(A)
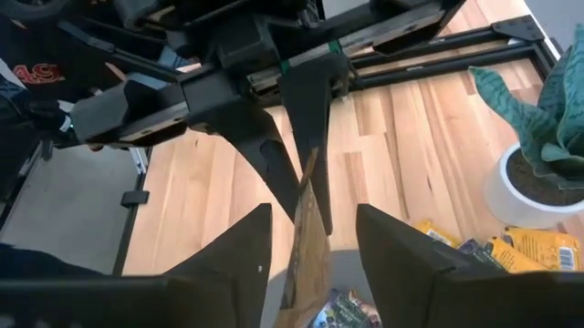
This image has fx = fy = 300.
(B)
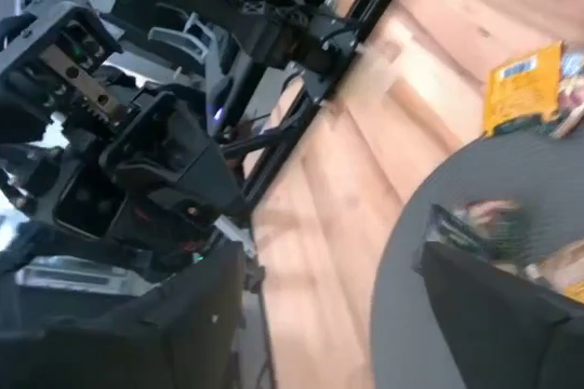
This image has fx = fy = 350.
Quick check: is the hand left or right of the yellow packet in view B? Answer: left
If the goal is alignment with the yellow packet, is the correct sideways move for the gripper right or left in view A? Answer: right
